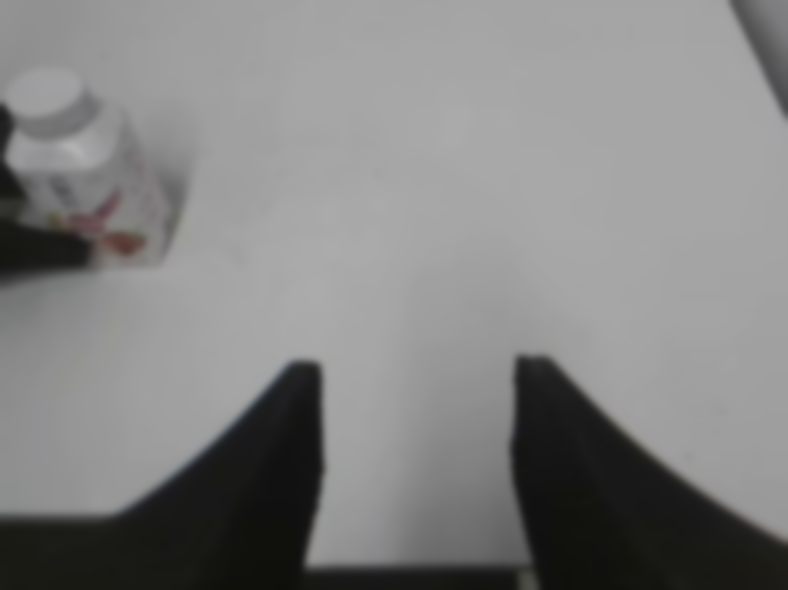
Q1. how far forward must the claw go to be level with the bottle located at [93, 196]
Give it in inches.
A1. about 9.8 inches

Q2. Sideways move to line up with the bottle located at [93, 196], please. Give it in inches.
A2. 6.9 inches left

